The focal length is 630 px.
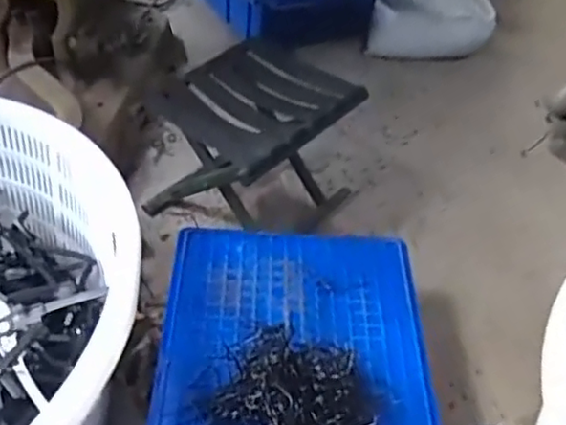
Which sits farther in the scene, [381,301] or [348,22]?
[348,22]

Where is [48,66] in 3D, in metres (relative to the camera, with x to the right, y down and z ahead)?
(-0.458, -0.285, 1.220)

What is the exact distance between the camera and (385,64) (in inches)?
64.68

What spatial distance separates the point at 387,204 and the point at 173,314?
0.564 m

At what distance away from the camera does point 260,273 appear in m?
0.886

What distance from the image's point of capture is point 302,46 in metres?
1.640

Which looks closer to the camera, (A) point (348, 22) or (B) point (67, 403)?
(B) point (67, 403)

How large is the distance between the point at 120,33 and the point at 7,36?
0.259 meters

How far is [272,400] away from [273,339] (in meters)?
0.086

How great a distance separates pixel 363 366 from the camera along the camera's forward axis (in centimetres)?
78.8

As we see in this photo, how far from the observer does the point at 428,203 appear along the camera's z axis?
1.237 m

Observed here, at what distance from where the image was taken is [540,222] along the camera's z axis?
1.180 meters

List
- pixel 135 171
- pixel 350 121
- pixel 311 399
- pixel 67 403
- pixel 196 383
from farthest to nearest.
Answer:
pixel 350 121
pixel 135 171
pixel 196 383
pixel 311 399
pixel 67 403

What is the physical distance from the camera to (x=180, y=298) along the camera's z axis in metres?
0.845

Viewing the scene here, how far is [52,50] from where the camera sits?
1213 mm

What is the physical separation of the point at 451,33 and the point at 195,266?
0.986 m

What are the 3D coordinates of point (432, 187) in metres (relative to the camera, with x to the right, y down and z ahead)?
(0.297, -0.050, 1.273)

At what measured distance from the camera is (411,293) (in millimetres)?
884

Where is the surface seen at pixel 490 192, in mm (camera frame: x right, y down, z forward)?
(399, -38, 1239)

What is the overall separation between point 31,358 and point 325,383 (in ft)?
1.089

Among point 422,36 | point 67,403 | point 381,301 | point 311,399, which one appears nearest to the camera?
point 67,403

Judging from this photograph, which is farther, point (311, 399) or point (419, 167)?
point (419, 167)

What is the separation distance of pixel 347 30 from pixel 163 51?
0.477 m
